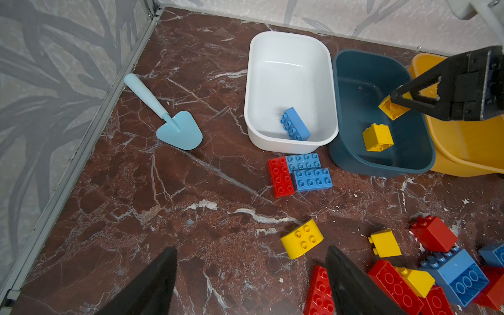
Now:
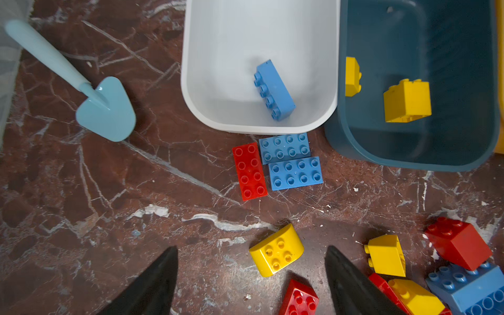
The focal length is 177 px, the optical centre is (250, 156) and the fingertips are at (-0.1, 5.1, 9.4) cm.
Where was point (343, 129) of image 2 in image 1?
[344, 144]
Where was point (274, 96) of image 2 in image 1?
[297, 128]
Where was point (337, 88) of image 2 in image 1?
[337, 121]
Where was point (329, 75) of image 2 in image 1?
[330, 115]
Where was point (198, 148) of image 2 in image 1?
[241, 161]
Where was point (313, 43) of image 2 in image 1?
[317, 100]
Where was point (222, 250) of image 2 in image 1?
[258, 238]
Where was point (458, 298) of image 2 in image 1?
[442, 273]
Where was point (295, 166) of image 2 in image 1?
[312, 173]
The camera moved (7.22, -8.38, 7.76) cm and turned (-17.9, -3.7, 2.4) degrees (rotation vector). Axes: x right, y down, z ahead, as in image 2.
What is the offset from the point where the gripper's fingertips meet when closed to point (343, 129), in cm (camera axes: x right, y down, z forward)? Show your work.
In image 1: (344, 144)
Lens distortion: small
With the camera's turn undone = (344, 144) rotated by (17.9, 3.7, -2.4) degrees = (366, 79)
Parallax in y = 79 - 129 = -50 px
Pixels from centre = 79 - 156 = -77 px
Depth = (focal length * move down - pixels from centre * move ahead) / parallax = (177 * (-8.38) - (-77) * 7.76) / (-50) = (-1483.26 - (-597.52)) / (-50) = -885.74 / (-50) = 17.7 cm
Right of the camera = (x - centre x) * depth / focal length = (343 - 250) * 17.7 / 177 = 9.3 cm
Down from the camera = (y - centre y) * depth / focal length = (129 - 156) * 17.7 / 177 = -2.7 cm
Offset = (right, down, depth) - fingertips = (9.3, -2.7, 17.7) - (-0.1, 5.1, 9.4) = (9.4, -7.8, 8.3) cm
If I closed now, would that point be between the fingertips? no
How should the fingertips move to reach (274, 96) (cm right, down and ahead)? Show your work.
In image 1: (297, 128)
Lens distortion: small
With the camera's turn undone = (297, 128) rotated by (17.9, 3.7, -2.4) degrees = (313, 62)
Parallax in x = 313 - 274 = 39 px
Pixels from centre = 313 - 250 = 63 px
Depth = (focal length * move right - pixels from centre * move ahead) / parallax = (177 * 7.22 - 63 * 7.76) / 39 = (1277.94 - 488.88) / 39 = 789.06 / 39 = 20.2 cm
Right of the camera ~ 2.8 cm
Down from the camera ~ -6.4 cm
Offset = (right, down, depth) - fingertips = (2.8, -6.4, 20.2) - (-0.1, 5.1, 9.4) = (2.9, -11.5, 10.8) cm
If I closed now, would that point be between the fingertips? no
